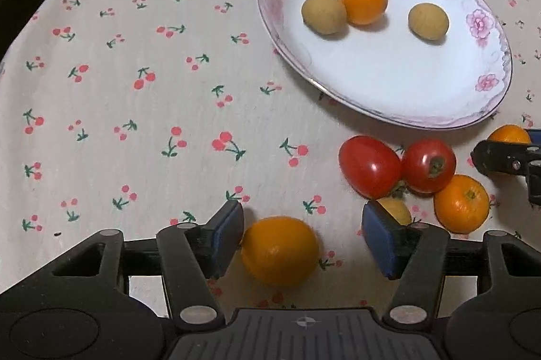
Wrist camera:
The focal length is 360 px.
Left/right direction to push the red tomato at pixel column 371, row 166 to the small orange at pixel column 461, row 204: right.
For the red tomato at pixel column 371, row 166 versus the plate at pixel column 397, row 78 in the camera frame, the vertical direction is down.
To get the plate at pixel column 397, row 78 to the position of the small orange at pixel column 461, row 204, move it in camera terms 24 mm to the right, 75 mm down and 52 mm back.
